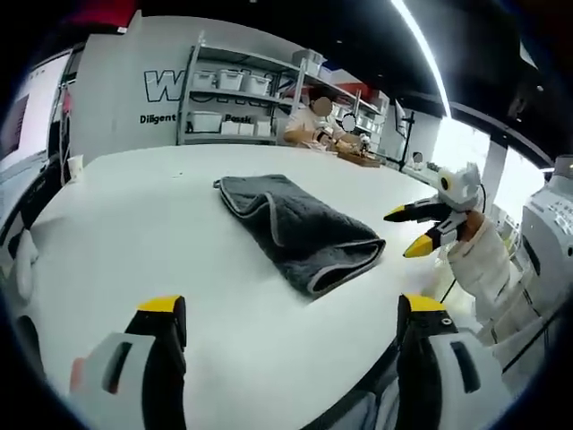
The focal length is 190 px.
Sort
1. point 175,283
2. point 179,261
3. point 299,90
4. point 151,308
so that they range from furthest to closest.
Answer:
point 299,90, point 179,261, point 175,283, point 151,308

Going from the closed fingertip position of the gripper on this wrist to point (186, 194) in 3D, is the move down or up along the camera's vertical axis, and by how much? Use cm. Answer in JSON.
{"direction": "up", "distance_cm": 10.0}

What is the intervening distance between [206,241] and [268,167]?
0.496 metres

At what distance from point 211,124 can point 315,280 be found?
238.8 cm

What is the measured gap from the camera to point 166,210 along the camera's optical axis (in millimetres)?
305

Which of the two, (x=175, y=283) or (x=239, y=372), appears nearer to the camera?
(x=239, y=372)

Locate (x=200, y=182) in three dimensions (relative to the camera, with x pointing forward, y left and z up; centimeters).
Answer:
(46.1, 23.8, 9.2)

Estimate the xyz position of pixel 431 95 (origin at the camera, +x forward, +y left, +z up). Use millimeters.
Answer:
(3166, -3756, 3221)

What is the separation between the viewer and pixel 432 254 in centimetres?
34.4

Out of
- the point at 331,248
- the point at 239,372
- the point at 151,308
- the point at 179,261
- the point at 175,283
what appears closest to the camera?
the point at 151,308

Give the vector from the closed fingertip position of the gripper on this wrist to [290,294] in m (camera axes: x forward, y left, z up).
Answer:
(0.084, -0.003, -0.039)

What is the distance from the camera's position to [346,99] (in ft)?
10.403

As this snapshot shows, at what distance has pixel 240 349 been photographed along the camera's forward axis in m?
0.135

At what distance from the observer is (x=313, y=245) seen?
0.266 m

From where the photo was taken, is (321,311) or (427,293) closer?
(321,311)

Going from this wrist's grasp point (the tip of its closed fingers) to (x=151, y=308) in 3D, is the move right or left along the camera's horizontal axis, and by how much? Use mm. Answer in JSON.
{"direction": "left", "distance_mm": 73}

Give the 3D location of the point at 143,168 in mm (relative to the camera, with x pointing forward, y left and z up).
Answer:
(489, 501, 164)

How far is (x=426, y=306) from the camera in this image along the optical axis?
7.8 cm

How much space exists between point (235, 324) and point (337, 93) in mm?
3738

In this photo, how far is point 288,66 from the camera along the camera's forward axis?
199.7cm

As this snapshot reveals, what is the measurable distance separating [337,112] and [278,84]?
110.0 cm

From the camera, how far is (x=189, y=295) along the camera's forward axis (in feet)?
0.566

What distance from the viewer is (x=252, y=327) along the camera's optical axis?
160 mm

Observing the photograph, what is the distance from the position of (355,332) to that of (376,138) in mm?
4929

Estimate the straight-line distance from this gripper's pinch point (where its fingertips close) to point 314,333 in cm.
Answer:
8.3

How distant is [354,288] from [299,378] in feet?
0.476

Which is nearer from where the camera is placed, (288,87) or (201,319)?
(201,319)
